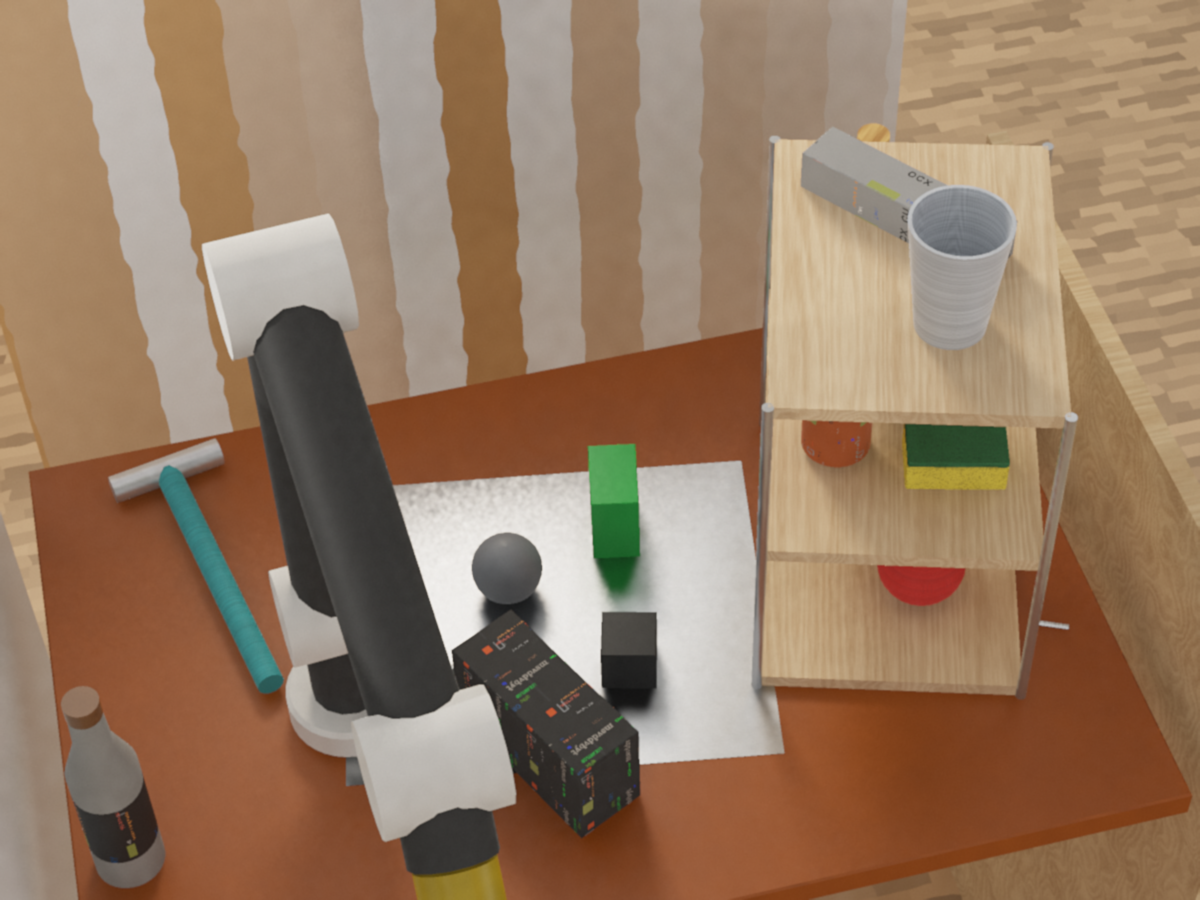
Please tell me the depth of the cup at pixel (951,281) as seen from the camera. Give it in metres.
Approximately 1.85 m
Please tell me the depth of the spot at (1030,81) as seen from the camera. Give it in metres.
Approximately 4.08 m
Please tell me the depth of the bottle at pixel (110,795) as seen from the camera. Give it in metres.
Approximately 1.94 m
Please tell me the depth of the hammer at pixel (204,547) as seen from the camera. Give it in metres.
Approximately 2.25 m
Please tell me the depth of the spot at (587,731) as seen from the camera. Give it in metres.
Approximately 2.02 m
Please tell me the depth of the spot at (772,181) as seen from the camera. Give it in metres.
Approximately 2.12 m
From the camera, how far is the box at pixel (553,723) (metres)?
Approximately 2.02 m
